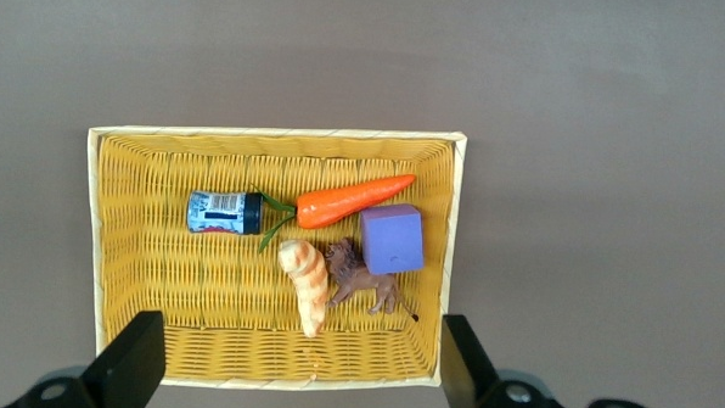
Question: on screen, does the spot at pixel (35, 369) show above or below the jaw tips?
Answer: below

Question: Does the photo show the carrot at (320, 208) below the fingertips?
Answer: no

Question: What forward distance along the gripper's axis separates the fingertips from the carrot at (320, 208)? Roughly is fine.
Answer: 355 mm

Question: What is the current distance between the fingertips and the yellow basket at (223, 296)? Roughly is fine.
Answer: 438 mm

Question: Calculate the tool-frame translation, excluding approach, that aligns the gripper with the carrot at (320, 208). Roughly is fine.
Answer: left: 6 mm, then down: 43 mm

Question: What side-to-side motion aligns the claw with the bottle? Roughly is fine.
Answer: left: 121 mm

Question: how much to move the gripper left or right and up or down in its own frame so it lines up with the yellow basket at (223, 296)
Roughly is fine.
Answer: left: 125 mm, then down: 159 mm

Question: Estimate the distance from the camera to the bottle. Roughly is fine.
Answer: 503 mm

